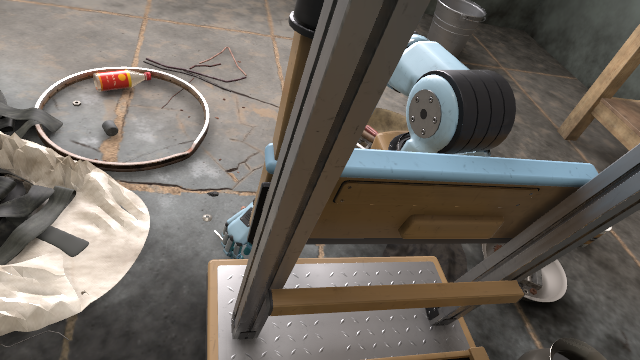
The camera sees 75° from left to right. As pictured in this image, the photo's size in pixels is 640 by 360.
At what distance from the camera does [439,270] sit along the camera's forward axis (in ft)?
3.364

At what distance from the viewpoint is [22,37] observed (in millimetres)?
1595

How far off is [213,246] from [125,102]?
2.245 ft

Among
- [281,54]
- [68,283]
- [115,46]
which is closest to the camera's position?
[68,283]

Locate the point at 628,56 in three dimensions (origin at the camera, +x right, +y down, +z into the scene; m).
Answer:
(1.268, -0.507, 1.728)

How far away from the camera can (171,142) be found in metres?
1.374

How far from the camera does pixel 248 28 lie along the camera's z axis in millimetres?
2080

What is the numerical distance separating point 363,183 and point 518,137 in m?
1.673

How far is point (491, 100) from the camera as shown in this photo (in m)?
0.573

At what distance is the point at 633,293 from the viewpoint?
137.0cm

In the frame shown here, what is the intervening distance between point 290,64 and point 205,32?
5.676 ft

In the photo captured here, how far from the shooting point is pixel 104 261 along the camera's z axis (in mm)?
1022

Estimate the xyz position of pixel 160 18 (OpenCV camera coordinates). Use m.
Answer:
(-0.738, -0.747, 1.946)

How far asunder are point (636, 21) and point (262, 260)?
2691mm

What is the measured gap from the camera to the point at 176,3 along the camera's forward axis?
209.3 cm

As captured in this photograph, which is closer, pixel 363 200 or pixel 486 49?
pixel 363 200

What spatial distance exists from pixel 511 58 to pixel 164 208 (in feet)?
7.625

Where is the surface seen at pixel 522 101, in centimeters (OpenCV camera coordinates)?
(106.4, -41.2, 220.9)

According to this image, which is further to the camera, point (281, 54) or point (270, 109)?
point (281, 54)

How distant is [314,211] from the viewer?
43.0cm

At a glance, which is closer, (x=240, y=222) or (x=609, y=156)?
(x=240, y=222)

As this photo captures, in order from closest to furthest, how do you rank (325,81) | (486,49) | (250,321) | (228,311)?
(325,81)
(250,321)
(228,311)
(486,49)

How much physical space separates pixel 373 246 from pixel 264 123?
628 millimetres
